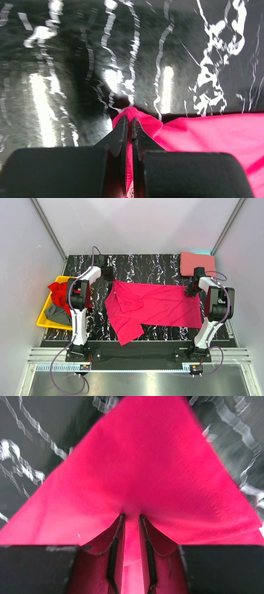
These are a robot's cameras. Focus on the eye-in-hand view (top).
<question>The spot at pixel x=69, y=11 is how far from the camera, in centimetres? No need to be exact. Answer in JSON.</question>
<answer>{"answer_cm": 12}</answer>
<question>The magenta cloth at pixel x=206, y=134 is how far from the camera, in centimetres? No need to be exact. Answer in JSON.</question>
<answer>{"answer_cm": 20}</answer>
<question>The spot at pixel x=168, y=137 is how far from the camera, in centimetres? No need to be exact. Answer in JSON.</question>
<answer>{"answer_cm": 18}</answer>
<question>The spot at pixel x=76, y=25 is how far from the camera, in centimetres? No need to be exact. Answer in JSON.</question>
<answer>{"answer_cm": 12}</answer>
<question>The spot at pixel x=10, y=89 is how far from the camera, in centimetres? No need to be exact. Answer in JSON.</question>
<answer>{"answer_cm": 12}</answer>
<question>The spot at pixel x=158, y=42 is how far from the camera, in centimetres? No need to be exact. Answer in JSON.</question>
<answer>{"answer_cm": 15}</answer>
